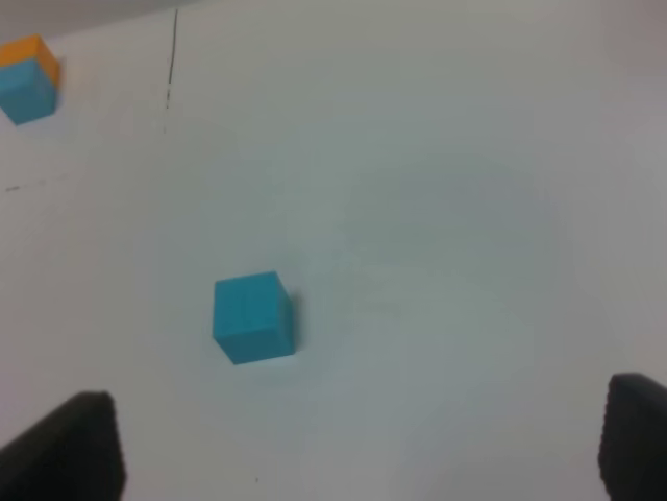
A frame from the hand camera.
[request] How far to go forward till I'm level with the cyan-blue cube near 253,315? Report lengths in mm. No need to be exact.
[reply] 248
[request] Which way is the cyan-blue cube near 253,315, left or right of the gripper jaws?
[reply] left
